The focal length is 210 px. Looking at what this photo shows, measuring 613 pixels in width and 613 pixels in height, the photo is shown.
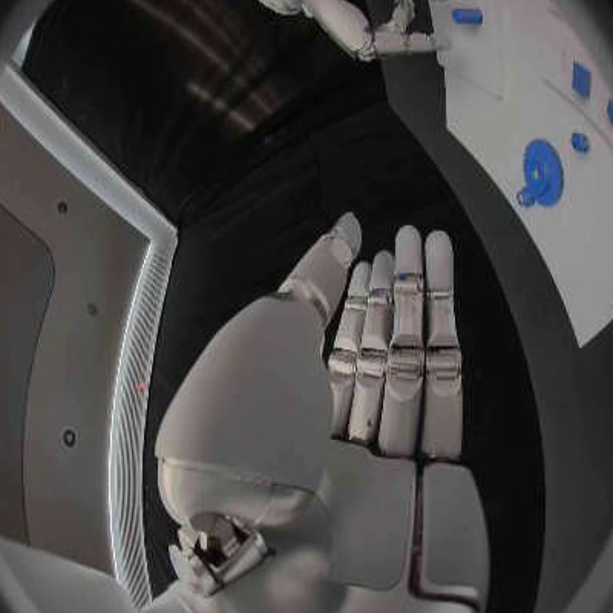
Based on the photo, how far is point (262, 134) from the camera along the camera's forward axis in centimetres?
115.4

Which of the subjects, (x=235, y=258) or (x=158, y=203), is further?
(x=158, y=203)

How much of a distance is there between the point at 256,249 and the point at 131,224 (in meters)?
1.066

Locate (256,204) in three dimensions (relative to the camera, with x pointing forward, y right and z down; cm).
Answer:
(101.0, -25.6, -42.5)

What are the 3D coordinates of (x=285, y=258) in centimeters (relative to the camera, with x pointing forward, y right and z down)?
(80.1, -8.1, -15.2)

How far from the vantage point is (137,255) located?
44.83 inches

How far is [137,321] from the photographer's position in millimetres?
1076

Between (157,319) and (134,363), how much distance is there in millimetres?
292

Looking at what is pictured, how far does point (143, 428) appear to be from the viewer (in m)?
0.946

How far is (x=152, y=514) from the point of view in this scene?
0.755m

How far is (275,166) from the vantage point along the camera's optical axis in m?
1.036

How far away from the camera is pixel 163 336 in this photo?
3.759 ft

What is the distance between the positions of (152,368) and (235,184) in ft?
3.616

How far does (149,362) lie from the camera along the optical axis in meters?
1.089

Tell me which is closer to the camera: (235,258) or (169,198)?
(235,258)

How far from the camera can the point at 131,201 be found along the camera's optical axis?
1119 millimetres

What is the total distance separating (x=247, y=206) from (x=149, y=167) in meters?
0.918

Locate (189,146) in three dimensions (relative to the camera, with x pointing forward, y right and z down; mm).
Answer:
(1119, -785, -876)

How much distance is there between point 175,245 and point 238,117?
0.918m

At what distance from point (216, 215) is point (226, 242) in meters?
0.286
